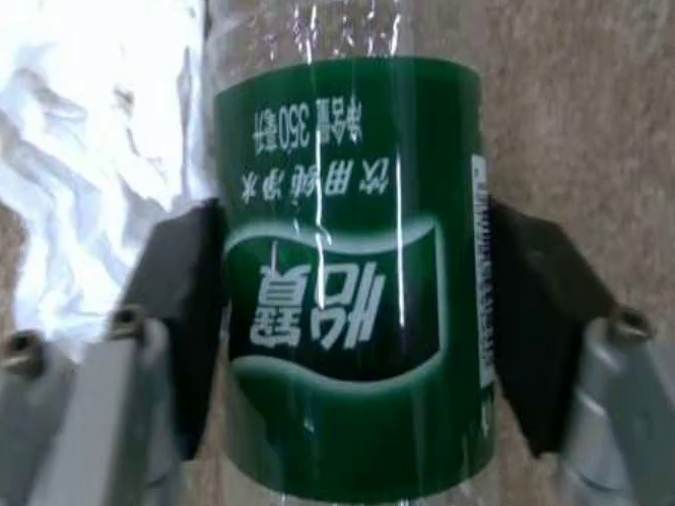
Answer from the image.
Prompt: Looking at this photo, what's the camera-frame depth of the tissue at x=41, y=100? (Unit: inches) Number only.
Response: 5.3

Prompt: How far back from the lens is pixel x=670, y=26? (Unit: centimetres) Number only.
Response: 13.0

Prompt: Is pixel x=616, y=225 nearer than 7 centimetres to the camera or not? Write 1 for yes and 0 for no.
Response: 0

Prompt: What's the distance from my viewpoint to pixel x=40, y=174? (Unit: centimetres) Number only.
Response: 13.5

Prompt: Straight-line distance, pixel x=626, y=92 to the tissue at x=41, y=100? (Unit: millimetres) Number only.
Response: 161

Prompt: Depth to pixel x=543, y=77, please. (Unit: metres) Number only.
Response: 0.133

